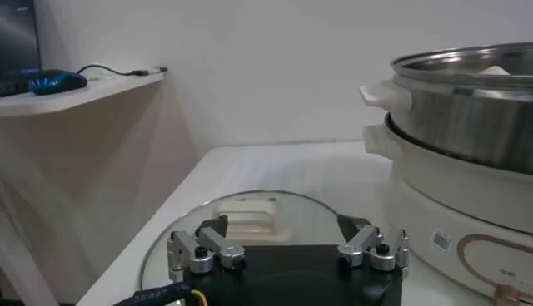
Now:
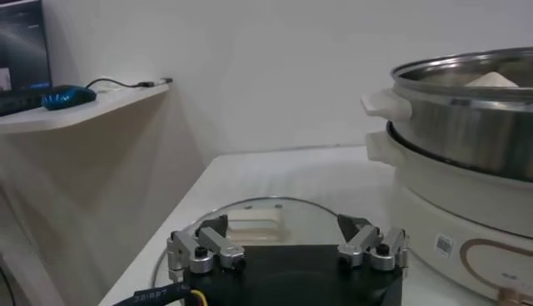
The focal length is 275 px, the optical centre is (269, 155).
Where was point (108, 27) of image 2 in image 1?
[102, 12]
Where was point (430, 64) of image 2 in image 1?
[431, 57]
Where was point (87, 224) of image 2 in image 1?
[78, 215]
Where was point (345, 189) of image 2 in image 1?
[340, 183]
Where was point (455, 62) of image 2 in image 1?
[456, 56]
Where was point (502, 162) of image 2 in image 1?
[505, 154]
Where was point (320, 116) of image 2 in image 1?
[317, 110]
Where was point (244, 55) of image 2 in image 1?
[241, 45]
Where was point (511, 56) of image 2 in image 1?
[514, 51]
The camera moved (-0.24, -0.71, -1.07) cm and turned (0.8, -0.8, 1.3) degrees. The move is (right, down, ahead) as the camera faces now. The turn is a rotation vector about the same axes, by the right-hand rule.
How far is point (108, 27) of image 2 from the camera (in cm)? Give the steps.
Same point in image 1: (102, 12)
Lens distortion: small
Without the rotation = (102, 12) rotated by (-0.8, 0.8, -1.3) degrees = (105, 22)
Parallax in y = 22 - 27 = -5 px, too small to triangulate
Depth by eye ≈ 66.6 cm
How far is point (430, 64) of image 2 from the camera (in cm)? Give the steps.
Same point in image 1: (431, 57)
Lens distortion: small
Without the rotation = (431, 57) rotated by (-0.8, 0.8, -1.3) degrees = (433, 57)
Parallax in y = 57 - 64 = -7 px, too small to triangulate
Depth by eye ≈ 39.5 cm
